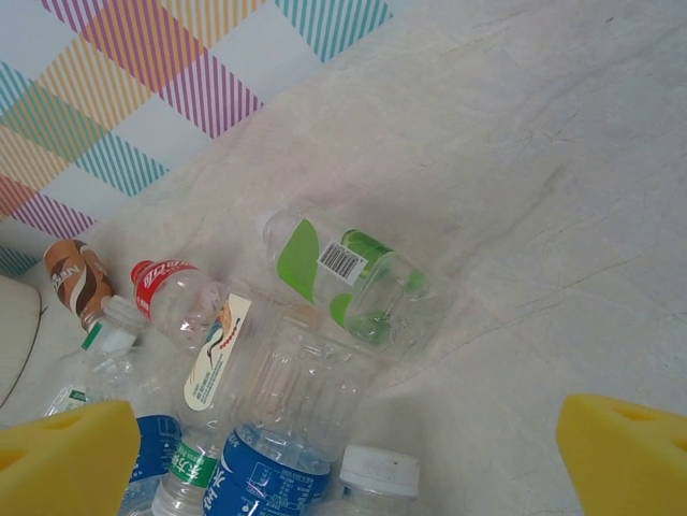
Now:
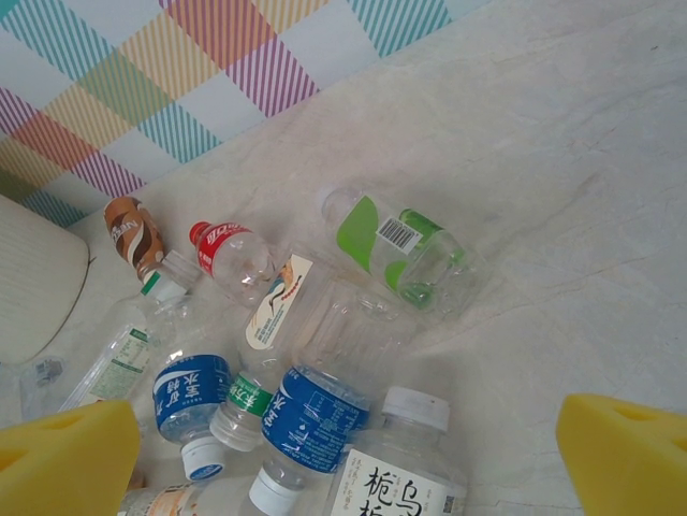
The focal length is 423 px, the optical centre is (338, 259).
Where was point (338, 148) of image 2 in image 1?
[284, 165]
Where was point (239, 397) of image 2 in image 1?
[182, 468]
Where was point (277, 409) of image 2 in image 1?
[216, 486]
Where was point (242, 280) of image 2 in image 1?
[180, 326]
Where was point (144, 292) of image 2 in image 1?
[85, 347]
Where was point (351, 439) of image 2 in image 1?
[307, 513]
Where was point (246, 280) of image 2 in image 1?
[184, 326]
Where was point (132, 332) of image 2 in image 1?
[72, 394]
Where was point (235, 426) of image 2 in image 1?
[178, 504]
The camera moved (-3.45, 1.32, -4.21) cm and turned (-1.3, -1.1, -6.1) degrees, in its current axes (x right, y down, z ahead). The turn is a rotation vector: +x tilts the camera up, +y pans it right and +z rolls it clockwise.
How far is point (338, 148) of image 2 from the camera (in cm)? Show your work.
Same point in image 1: (284, 165)
Lens distortion: small
Without the rotation = (284, 165) rotated by (1.3, 1.1, 6.1) degrees = (303, 150)
Parallax in x = 303 - 338 = -35 px
Pixels from centre = 303 - 338 = -35 px
Depth = (focal length * move right - pixels from centre * move ahead) / parallax = (423 * (-3.45) - (-35) * (-4.21)) / (-35) = (-1459.35 - 147.35) / (-35) = -1606.7 / (-35) = 45.9 cm
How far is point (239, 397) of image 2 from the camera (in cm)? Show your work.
Same point in image 1: (182, 468)
Lens distortion: small
Without the rotation = (182, 468) rotated by (1.3, 1.1, 6.1) degrees = (172, 438)
Parallax in x = 172 - 239 = -67 px
Pixels from centre = 172 - 338 = -166 px
Depth = (focal length * move right - pixels from centre * move ahead) / parallax = (423 * (-3.45) - (-166) * (-4.21)) / (-67) = (-1459.35 - 698.86) / (-67) = -2158.21 / (-67) = 32.2 cm
